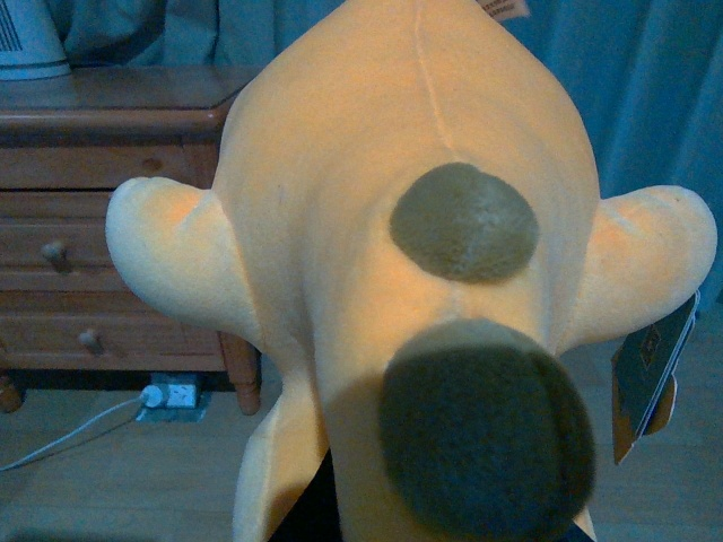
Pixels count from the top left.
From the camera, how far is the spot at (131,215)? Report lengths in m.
about 0.112 m
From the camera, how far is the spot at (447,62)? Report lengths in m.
about 0.098 m
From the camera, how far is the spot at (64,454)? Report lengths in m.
about 0.715 m
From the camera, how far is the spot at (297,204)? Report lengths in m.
about 0.091 m
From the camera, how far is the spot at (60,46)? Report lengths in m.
about 0.693 m
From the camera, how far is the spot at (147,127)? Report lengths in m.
about 0.508 m
